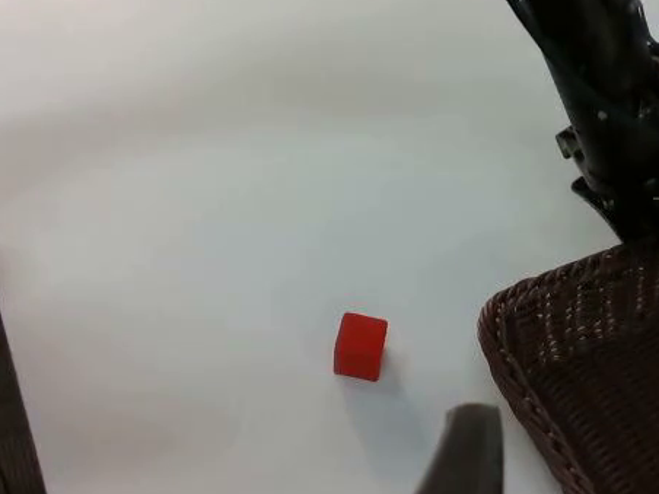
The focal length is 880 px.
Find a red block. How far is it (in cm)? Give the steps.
Location: (362, 334)
Endpoints: (354, 376), (364, 316)
Span in the image = √((364 − 354)² + (376 − 316)²) = 61 px
Actual span ≈ 4.0 cm
Depth = focal length × actual span / span in the image = 880 × 4.0 / 61 = 57.7 cm
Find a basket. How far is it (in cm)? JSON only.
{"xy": [630, 378], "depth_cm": 60.0}
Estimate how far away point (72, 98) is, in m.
0.704
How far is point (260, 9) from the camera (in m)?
0.816
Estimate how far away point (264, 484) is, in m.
0.523
